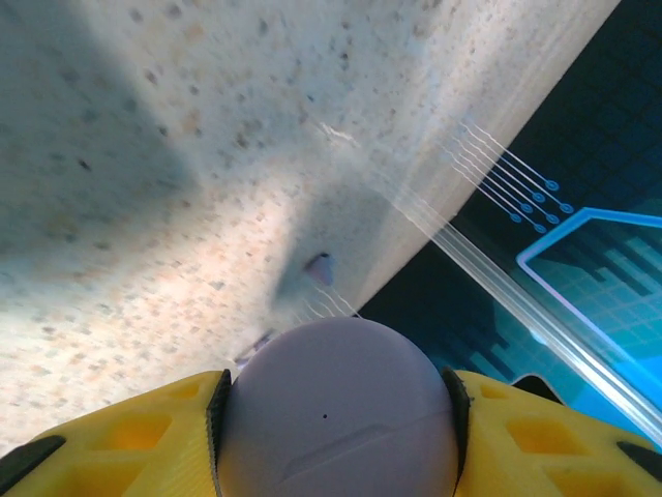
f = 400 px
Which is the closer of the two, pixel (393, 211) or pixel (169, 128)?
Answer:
pixel (169, 128)
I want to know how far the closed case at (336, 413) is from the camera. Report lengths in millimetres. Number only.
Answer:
73
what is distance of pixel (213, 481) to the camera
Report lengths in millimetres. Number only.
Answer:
71
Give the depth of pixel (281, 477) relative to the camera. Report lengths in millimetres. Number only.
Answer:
69
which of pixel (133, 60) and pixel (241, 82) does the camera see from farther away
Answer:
pixel (241, 82)
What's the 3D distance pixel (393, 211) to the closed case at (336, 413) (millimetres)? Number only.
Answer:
242
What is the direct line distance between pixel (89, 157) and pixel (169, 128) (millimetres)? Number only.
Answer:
15
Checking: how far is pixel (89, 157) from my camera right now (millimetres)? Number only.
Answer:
67
